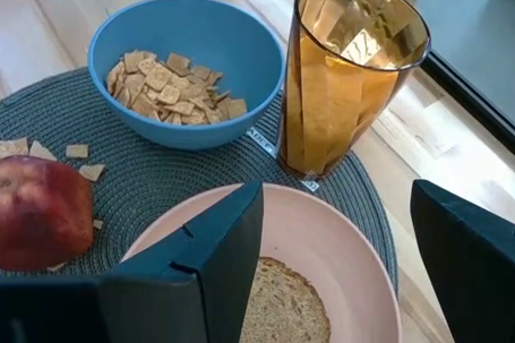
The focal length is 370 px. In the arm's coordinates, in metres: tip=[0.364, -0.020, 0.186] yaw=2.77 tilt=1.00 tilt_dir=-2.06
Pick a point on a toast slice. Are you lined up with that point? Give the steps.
Toast slice: pixel (281, 303)
Going straight down, the gripper lands at: (278, 321)
Gap right in the picture: about 0.001 m
Gap up in the picture: about 0.012 m
Picture right, in the arm's axes = (cos(yaw), sin(yaw)) = (cos(2.77), sin(2.77)) = (-0.932, 0.363)
Picture up, in the arm's axes = (-sin(yaw), cos(yaw)) = (-0.363, -0.932)
Move = gap right * picture right + gap up * picture up = 0.001 * (-0.932, 0.363) + 0.012 * (-0.363, -0.932) = (-0.005, -0.011) m
Target = tip + move = (0.364, -0.020) + (-0.005, -0.011) = (0.359, -0.031) m
Distance to move = sqrt((-0.005)^2 + (-0.011)^2) = 0.012 m
Lined up (within 0.02 m)? 0.012 < 0.02, so yes
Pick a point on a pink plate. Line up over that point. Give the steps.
Pink plate: pixel (331, 236)
Going straight down, the gripper lands at: (278, 321)
Gap right in the picture: about 0.039 m
Gap up in the picture: about 0.063 m
Picture right, in the arm's axes = (cos(yaw), sin(yaw)) = (cos(2.77), sin(2.77)) = (-0.932, 0.363)
Picture up, in the arm's axes = (-sin(yaw), cos(yaw)) = (-0.363, -0.932)
Move = gap right * picture right + gap up * picture up = 0.039 * (-0.932, 0.363) + 0.063 * (-0.363, -0.932) = (-0.059, -0.045) m
Target = tip + move = (0.364, -0.020) + (-0.059, -0.045) = (0.305, -0.065) m
Distance to move = sqrt((-0.059)^2 + (-0.045)^2) = 0.074 m
Lined up already (within 0.02 m)? 0.074 >= 0.02, so no
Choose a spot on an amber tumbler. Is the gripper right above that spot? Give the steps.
Amber tumbler: pixel (346, 70)
Going straight down, the gripper lands at: (278, 321)
Gap right in the picture: about 0.018 m
Gap up in the picture: about 0.108 m
Picture right, in the arm's axes = (cos(yaw), sin(yaw)) = (cos(2.77), sin(2.77)) = (-0.932, 0.363)
Picture up, in the arm's axes = (-sin(yaw), cos(yaw)) = (-0.363, -0.932)
Move = gap right * picture right + gap up * picture up = 0.018 * (-0.932, 0.363) + 0.108 * (-0.363, -0.932) = (-0.056, -0.094) m
Target = tip + move = (0.364, -0.020) + (-0.056, -0.094) = (0.308, -0.114) m
Distance to move = sqrt((-0.056)^2 + (-0.094)^2) = 0.109 m
Lined up (within 0.02 m)? 0.109 >= 0.02, so no
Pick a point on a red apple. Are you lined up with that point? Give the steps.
Red apple: pixel (28, 213)
Going straight down, the gripper lands at: (278, 321)
Gap right in the picture: about -0.148 m
Gap up in the picture: about 0.036 m
Picture right, in the arm's axes = (cos(yaw), sin(yaw)) = (cos(2.77), sin(2.77)) = (-0.932, 0.363)
Picture up, in the arm's axes = (-sin(yaw), cos(yaw)) = (-0.363, -0.932)
Move = gap right * picture right + gap up * picture up = -0.148 * (-0.932, 0.363) + 0.036 * (-0.363, -0.932) = (0.125, -0.087) m
Target = tip + move = (0.364, -0.020) + (0.125, -0.087) = (0.489, -0.107) m
Distance to move = sqrt(0.125^2 + (-0.087)^2) = 0.152 m
Lined up (within 0.02 m)? 0.152 >= 0.02, so no
